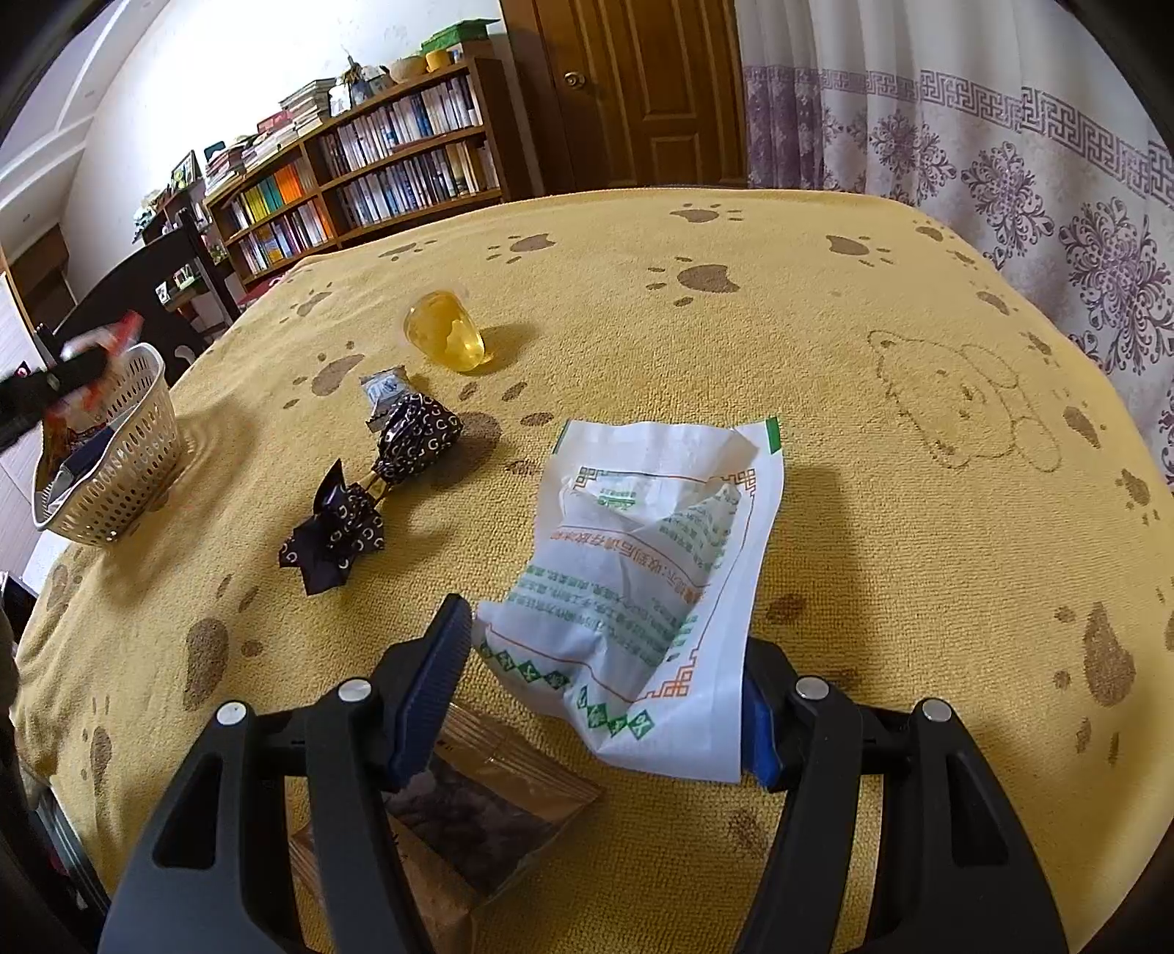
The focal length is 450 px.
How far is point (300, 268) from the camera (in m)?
0.449
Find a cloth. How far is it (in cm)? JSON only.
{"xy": [609, 319], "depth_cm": 23.7}
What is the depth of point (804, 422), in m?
0.165
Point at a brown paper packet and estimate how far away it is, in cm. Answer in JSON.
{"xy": [486, 806], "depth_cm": 8.9}
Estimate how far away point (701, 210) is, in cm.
34.8
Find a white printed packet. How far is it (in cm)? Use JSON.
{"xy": [621, 630], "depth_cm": 9.4}
